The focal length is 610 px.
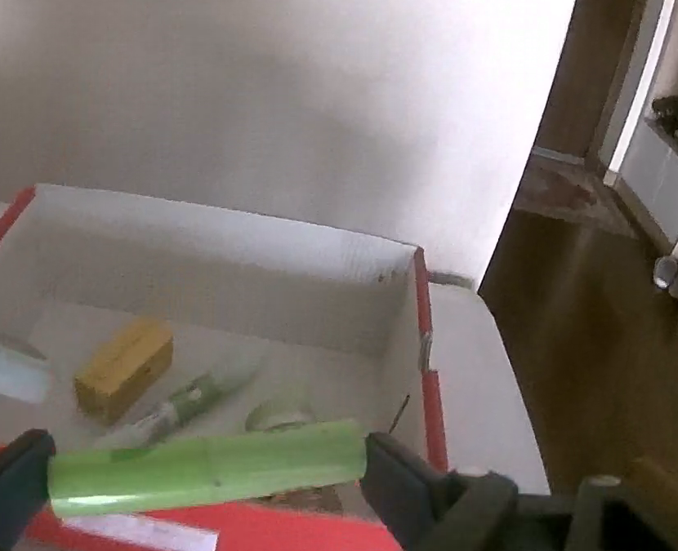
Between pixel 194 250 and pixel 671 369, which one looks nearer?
pixel 194 250

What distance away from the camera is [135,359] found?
1.194 feet

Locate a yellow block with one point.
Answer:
(124, 369)

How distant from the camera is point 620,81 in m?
2.56

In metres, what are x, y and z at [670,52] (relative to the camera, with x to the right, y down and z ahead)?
(1.539, -0.982, 2.318)

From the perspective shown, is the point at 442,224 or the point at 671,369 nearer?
the point at 442,224

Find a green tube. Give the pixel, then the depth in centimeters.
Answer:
(208,465), 13.7 centimeters

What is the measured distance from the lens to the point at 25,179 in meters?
1.17

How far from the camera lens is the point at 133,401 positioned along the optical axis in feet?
1.20

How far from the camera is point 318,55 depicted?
1054 millimetres

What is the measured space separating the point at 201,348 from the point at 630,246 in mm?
2335

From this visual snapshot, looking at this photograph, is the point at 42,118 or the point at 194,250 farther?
the point at 42,118

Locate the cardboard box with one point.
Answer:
(421, 331)

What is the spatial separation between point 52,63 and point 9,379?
1046mm

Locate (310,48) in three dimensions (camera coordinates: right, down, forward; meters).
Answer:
(-0.040, -0.408, 1.045)

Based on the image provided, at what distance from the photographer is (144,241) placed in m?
0.40

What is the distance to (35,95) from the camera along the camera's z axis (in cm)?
105.6

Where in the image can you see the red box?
(225, 547)

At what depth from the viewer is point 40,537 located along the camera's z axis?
0.920 feet

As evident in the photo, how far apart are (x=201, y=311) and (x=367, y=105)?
78.0 centimetres

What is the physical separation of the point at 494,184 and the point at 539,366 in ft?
2.18
